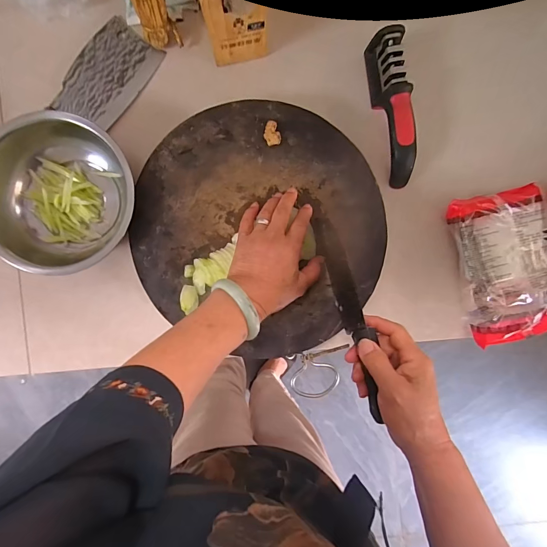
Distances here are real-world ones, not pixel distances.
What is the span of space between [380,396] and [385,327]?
0.073 m

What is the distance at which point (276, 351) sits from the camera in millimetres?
458

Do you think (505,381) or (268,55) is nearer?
(268,55)

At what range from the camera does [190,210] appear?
44.9cm

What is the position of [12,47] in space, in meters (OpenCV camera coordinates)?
(-0.366, -0.317, 0.476)

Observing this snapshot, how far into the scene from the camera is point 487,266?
0.456 m

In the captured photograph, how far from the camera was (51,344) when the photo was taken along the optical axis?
49.3 cm

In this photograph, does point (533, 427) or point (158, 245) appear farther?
point (533, 427)

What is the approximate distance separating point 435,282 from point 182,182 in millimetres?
388

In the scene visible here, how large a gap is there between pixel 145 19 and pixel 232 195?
0.240 m

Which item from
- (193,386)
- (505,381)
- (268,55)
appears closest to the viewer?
(193,386)

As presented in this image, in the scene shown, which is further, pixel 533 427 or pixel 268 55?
pixel 533 427

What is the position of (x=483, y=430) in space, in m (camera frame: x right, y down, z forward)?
(0.734, 0.549, 1.184)

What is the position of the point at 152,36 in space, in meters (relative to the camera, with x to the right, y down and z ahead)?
(-0.161, -0.315, 0.450)

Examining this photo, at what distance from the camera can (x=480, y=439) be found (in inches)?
46.83

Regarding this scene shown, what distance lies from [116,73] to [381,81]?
14.35 inches

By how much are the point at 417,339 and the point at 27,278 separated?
1.912 feet

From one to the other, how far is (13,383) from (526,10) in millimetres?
1603

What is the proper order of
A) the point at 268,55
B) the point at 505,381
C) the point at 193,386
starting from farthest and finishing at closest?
the point at 505,381, the point at 268,55, the point at 193,386

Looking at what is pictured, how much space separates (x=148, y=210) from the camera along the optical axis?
44.7 centimetres

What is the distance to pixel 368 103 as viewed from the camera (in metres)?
0.483

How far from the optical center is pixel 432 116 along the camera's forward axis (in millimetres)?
493

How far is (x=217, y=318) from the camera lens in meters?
0.348
